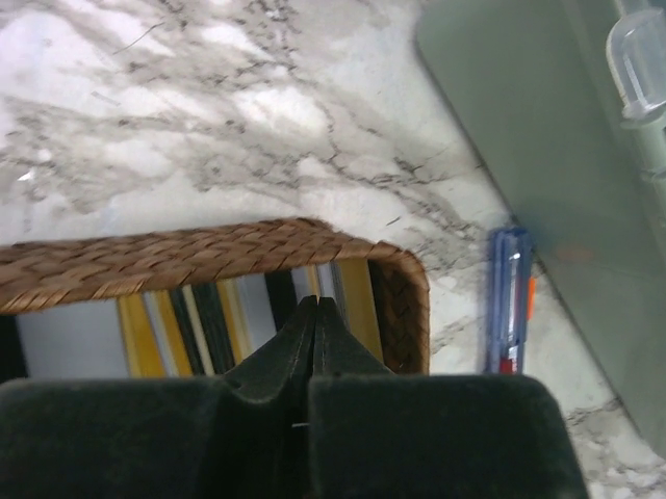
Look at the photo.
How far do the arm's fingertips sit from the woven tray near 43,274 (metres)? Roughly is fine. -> 0.09 m
